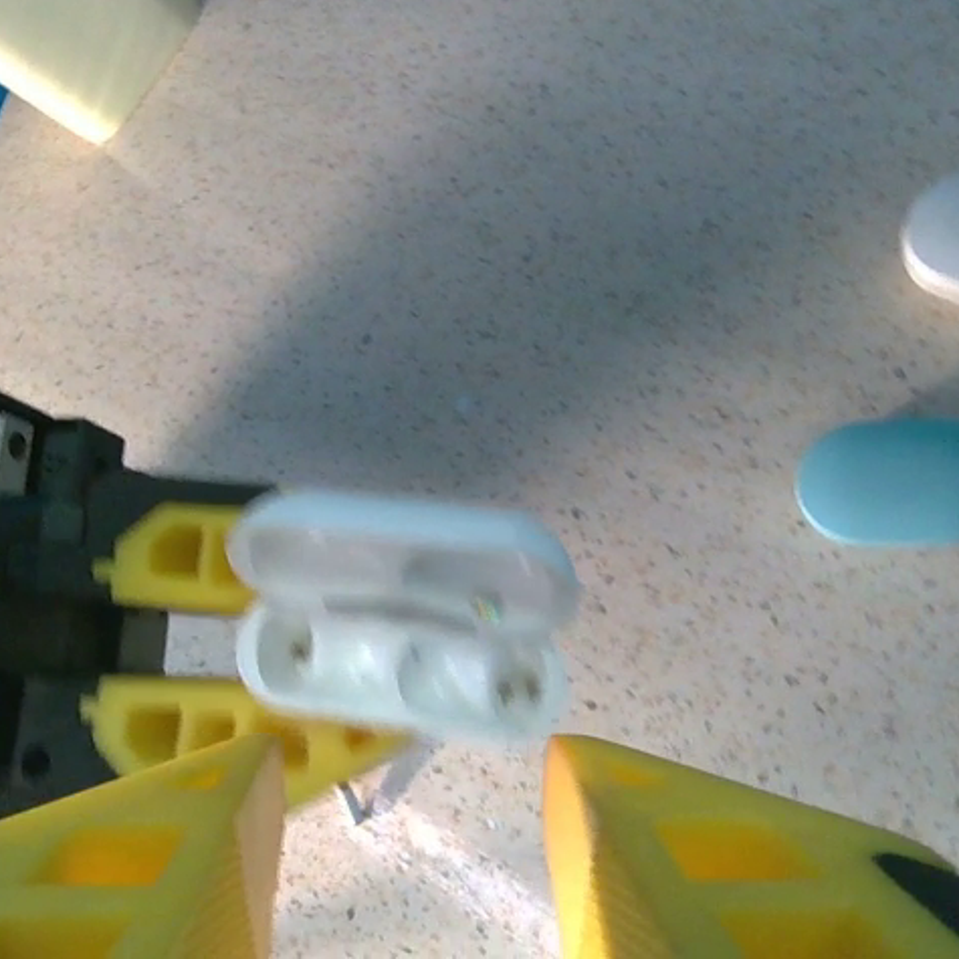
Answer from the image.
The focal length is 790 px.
The side offset from the fingertips to the blue case at (903,481) works out to 15.5cm right.
